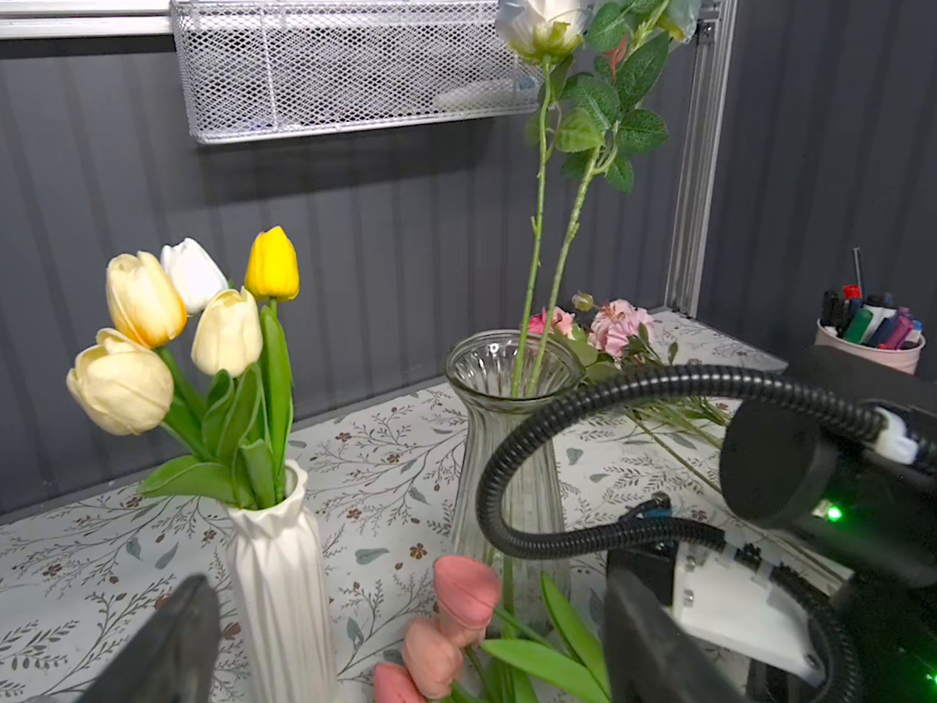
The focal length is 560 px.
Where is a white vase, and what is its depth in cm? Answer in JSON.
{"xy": [280, 572], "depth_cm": 34.1}
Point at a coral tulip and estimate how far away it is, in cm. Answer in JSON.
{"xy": [434, 662], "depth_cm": 36.6}
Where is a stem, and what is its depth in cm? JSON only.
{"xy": [545, 65], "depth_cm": 45.6}
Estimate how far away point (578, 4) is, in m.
0.437
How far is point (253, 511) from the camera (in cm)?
33.5
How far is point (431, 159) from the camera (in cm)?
71.5
